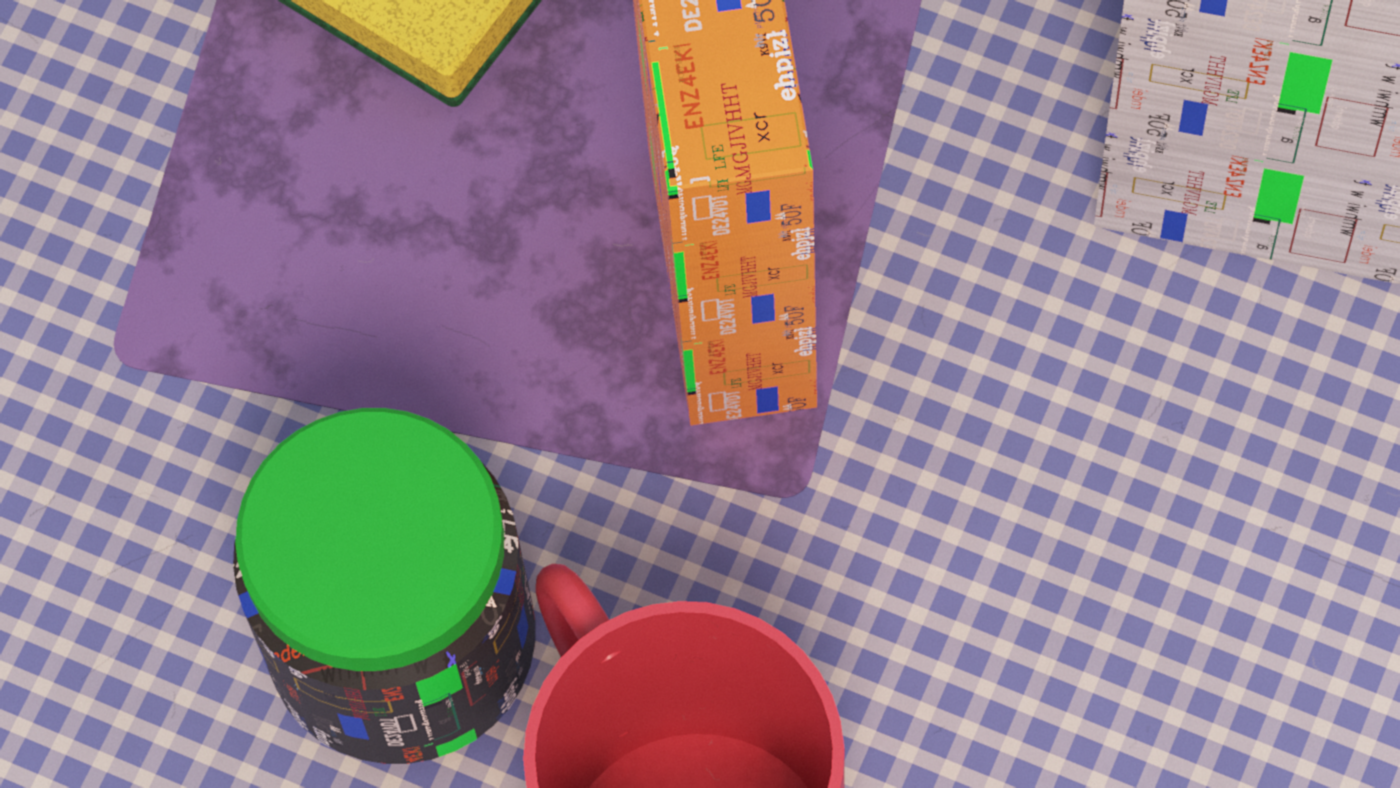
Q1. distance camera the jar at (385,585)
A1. It's about 111.4 cm away.

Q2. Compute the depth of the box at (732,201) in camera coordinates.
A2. It's about 108.7 cm away.

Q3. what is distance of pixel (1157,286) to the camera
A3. Approximately 124.4 cm.

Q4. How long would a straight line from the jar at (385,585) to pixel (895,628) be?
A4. My estimate is 17.1 cm.

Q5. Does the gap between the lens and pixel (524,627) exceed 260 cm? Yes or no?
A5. no

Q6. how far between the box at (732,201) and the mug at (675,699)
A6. Straight line: 15.7 cm.

